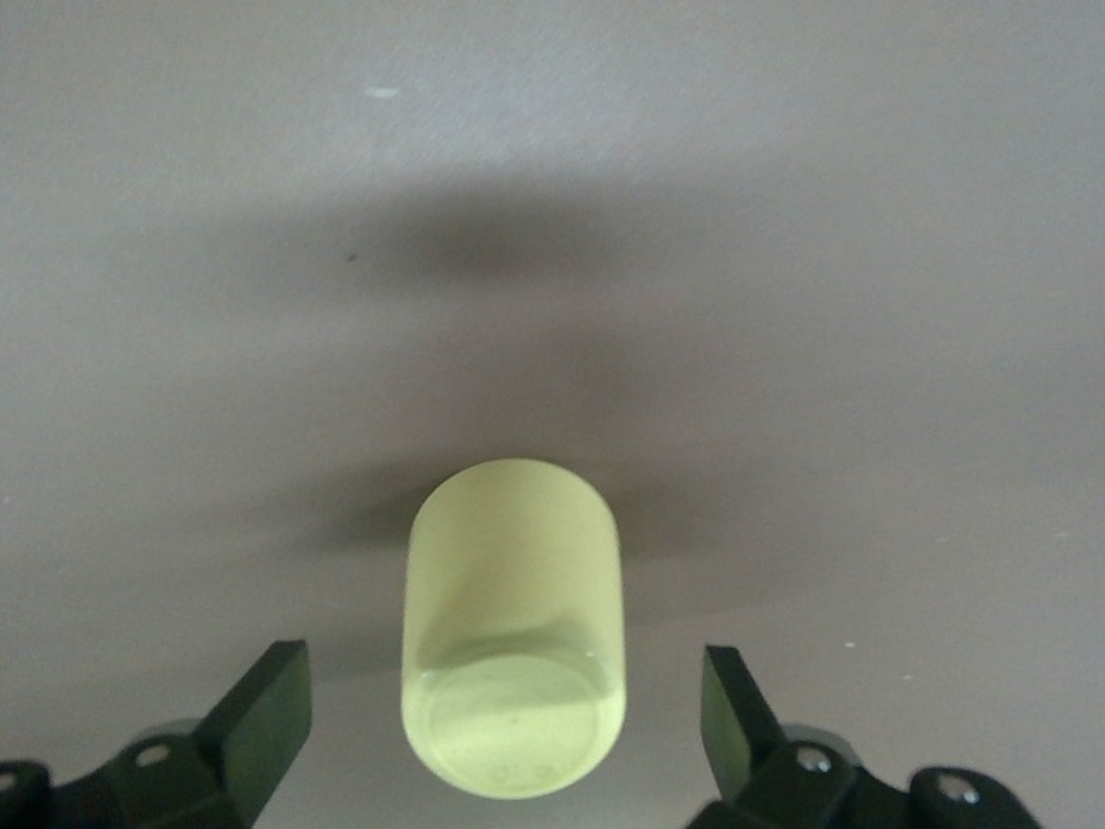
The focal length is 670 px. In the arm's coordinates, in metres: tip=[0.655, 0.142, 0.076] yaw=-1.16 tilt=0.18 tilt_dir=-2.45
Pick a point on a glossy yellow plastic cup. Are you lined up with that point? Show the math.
Glossy yellow plastic cup: pixel (511, 617)
Where the gripper would land: (512, 660)
Gap right in the image ~ 0.000 m
Gap up in the image ~ 0.010 m
Image right, in the arm's axes = (cos(yaw), sin(yaw)) = (cos(-1.16), sin(-1.16)) = (0.399, -0.917)
Image up, in the arm's axes = (-sin(yaw), cos(yaw)) = (0.917, 0.399)
Move = gap right * image right + gap up * image up = 0.000 * (0.399, -0.917) + 0.010 * (0.917, 0.399) = (0.009, 0.004) m
Target = tip + move = (0.655, 0.142) + (0.009, 0.004) = (0.664, 0.146) m
Distance to move = sqrt(0.009**2 + 0.004**2) = 0.010 m
Lined up (within 0.02 m)? 0.010 < 0.02, so yes
